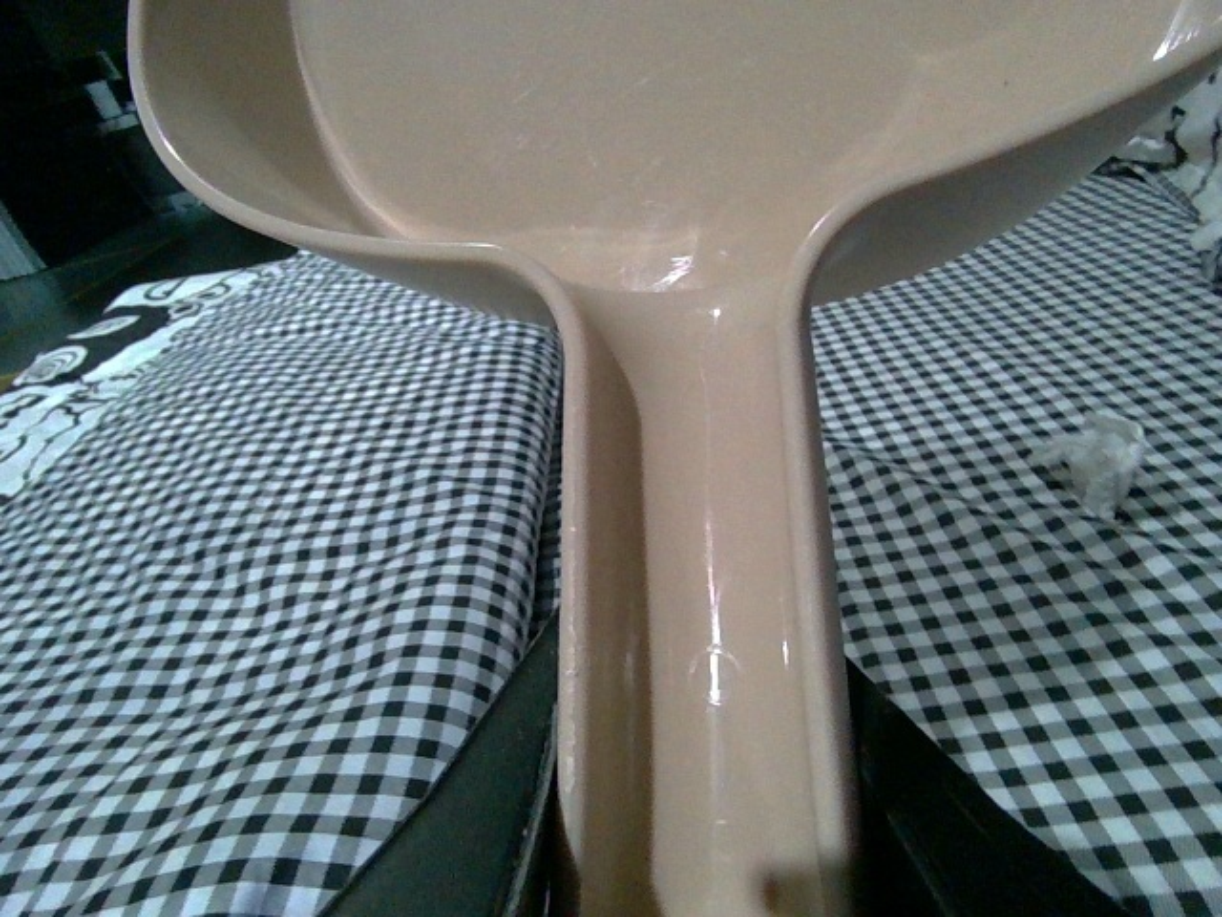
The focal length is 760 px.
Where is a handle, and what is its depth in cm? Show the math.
Pixel: (707, 784)
Endpoints: (564, 604), (833, 602)
Size in the image = √((833 - 564)² + (604 - 602)²) = 269 px
Real size ≈ 2.8 cm
Depth = focal length × real size / size in the image = 760 × 2.8 / 269 = 7.9 cm
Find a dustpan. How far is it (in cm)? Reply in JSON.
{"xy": [655, 180], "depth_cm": 16.2}
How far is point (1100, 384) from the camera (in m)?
0.61
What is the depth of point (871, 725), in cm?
8.1
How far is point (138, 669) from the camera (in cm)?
46.7
